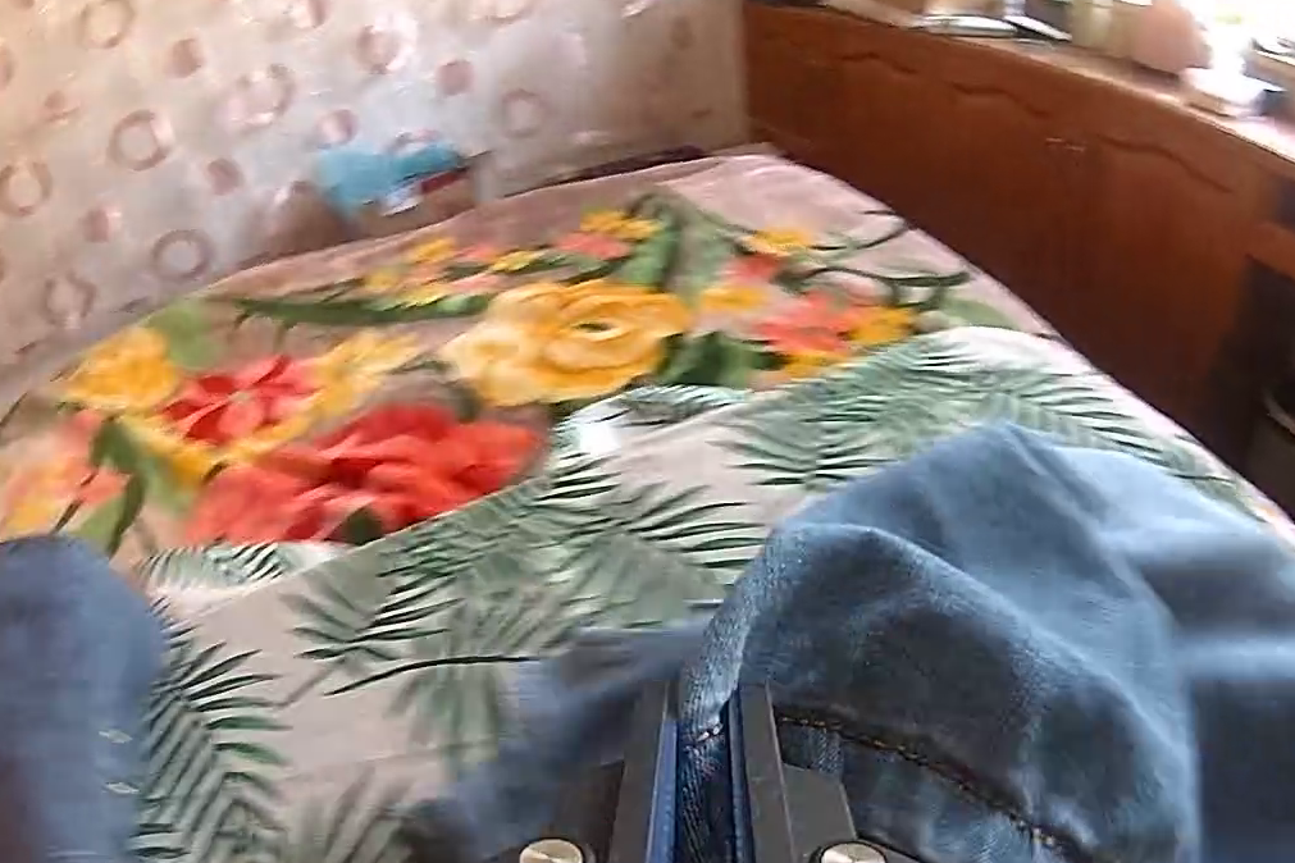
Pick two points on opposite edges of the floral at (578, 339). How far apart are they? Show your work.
Physical size ≈ 30.2 cm
Endpoints: (441, 350), (686, 331)
Size in the image = √((686 - 441)² + (350 - 331)²) = 246 px
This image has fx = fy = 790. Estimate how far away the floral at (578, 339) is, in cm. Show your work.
Distance = focal length · physical size / size in the image = 790 · 30.2 / 246 = 97.0 cm
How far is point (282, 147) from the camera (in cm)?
147.7
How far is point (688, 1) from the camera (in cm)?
170.2
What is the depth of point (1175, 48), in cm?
111.7
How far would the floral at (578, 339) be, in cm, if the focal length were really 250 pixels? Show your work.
Distance = focal length · physical size / size in the image = 250 · 30.2 / 246 = 30.7 cm
